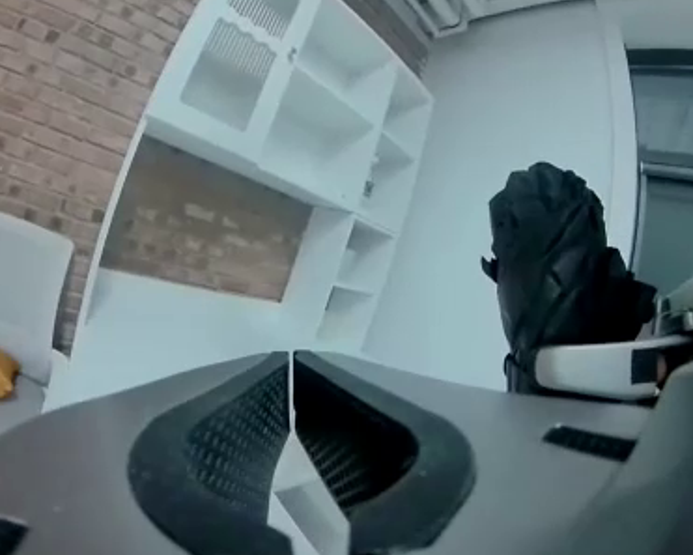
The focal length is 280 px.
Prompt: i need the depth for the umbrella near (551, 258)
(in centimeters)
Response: 15.6 cm.

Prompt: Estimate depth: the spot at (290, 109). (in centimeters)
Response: 87.9 cm.

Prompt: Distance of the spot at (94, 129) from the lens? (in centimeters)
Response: 53.4 cm.

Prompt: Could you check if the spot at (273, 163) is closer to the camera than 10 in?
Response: Nope.

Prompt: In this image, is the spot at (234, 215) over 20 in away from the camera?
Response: Yep.

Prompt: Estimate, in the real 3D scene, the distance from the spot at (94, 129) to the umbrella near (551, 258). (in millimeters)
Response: 1003 mm.

